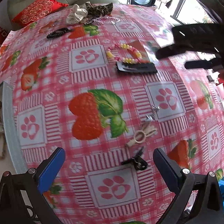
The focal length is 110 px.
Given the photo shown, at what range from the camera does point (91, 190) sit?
0.13 m

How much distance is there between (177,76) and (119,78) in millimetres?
133

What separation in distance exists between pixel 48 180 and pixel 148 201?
162mm

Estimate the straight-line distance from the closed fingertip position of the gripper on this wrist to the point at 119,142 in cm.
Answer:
2.8

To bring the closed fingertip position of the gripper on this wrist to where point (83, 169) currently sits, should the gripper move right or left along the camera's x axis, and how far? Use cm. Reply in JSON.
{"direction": "left", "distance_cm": 3.9}

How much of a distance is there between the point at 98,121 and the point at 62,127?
0.06 m

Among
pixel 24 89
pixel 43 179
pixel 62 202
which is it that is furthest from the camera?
pixel 24 89

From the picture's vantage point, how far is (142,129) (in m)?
0.16

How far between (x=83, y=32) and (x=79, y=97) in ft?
0.67

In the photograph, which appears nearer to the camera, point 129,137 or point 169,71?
point 129,137

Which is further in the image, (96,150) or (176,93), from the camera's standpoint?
(176,93)

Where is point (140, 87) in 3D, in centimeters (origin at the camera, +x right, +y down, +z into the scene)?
(5.0, -4.3, 17.9)

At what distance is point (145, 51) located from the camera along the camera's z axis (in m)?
0.21

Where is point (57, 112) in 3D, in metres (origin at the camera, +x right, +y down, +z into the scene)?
(-0.089, 0.000, 0.159)

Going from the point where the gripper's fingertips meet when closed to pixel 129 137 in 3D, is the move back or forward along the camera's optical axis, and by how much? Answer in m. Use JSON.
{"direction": "forward", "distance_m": 0.026}

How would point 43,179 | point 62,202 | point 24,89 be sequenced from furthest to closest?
point 24,89 → point 62,202 → point 43,179

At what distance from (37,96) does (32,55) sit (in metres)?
0.15

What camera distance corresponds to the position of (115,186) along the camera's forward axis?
0.13 metres

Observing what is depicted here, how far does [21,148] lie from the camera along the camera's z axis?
134 mm

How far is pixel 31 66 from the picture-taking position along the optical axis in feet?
0.61

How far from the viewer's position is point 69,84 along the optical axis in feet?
0.57

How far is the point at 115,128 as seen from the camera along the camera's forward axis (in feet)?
0.51

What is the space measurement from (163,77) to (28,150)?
11.43 inches

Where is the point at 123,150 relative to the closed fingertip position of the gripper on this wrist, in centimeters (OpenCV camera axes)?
(2.1, 1.4, 2.0)

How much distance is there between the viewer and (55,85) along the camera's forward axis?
0.17 m

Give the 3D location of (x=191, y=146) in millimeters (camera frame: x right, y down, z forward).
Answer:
(153, 63, 154)
